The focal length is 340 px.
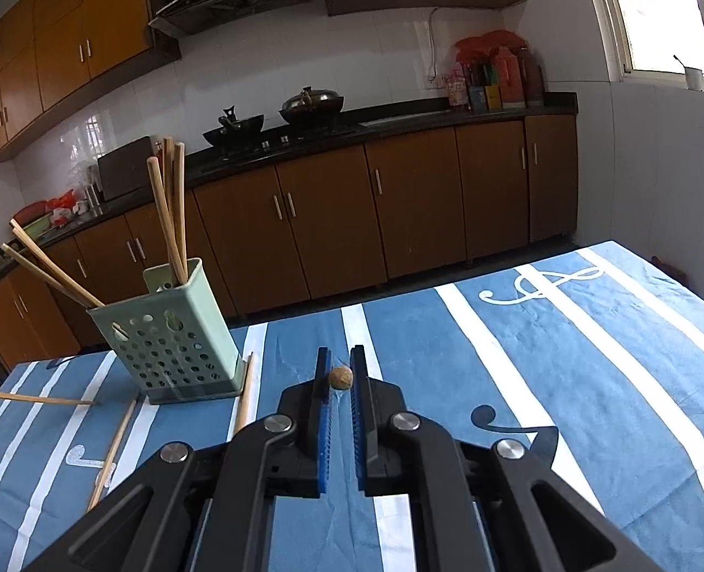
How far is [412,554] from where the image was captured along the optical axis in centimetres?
17.1

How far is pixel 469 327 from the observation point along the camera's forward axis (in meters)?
0.376

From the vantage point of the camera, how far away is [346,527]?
0.200 meters

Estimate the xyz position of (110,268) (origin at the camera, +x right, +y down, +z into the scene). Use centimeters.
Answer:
(-122.8, -7.6, 139.5)

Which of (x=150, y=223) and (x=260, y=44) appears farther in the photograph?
(x=260, y=44)

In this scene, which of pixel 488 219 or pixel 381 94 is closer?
pixel 488 219

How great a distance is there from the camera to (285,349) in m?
0.402

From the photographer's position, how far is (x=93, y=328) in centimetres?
154.4

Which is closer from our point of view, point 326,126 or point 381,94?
point 326,126

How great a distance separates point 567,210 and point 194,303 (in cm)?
191.4

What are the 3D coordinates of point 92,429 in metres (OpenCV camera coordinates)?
(-0.323, 0.186, 0.302)

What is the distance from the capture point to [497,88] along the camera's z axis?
1.513 m

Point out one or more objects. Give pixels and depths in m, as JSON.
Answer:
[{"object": "holder", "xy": [168, 339], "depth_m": 0.295}]

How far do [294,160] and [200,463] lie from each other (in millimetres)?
1383

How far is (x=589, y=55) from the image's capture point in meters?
1.020

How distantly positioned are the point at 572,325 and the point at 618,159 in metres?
1.438

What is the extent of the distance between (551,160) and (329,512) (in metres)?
1.781

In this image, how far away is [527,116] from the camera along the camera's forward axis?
4.291ft
